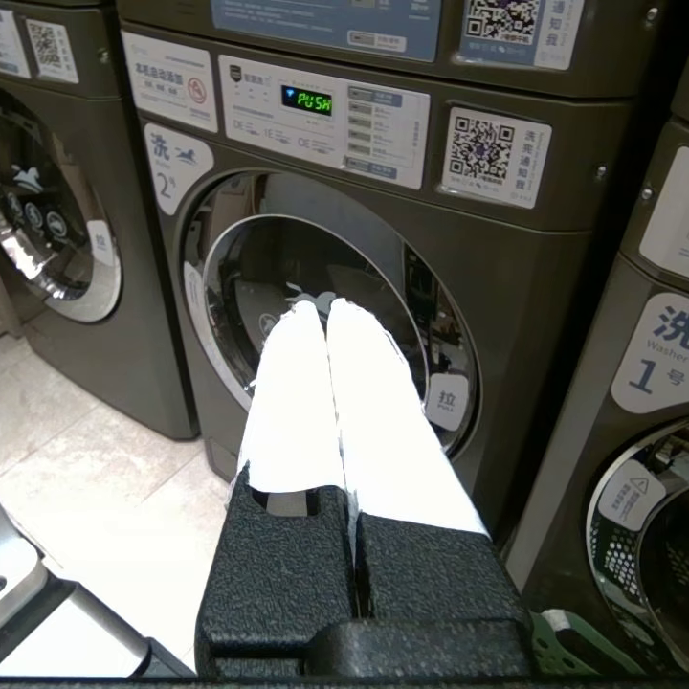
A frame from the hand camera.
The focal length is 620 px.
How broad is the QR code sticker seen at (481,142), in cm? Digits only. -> 6.0
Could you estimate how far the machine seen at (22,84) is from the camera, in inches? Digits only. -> 42.4
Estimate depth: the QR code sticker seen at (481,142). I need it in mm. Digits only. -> 615
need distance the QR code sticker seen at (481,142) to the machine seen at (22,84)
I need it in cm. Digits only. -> 83.7
